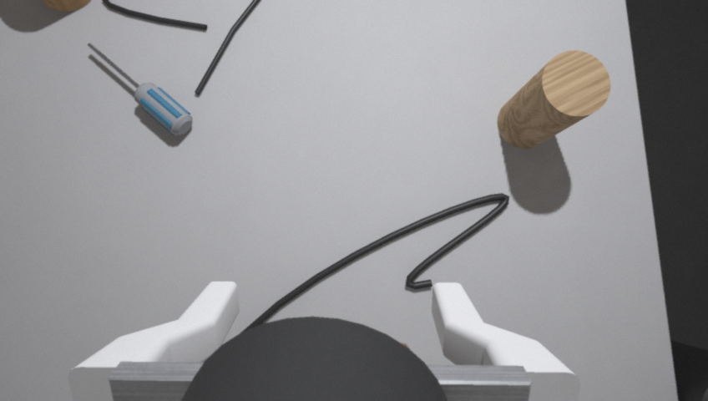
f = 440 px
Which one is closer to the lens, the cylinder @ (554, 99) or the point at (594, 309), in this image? Closer: the cylinder @ (554, 99)
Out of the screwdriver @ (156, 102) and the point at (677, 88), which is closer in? The screwdriver @ (156, 102), by the look of it.
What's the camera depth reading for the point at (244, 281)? Depth: 351 millimeters.
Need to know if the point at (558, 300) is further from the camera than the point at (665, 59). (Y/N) N
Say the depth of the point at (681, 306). I'd say 998 millimeters.
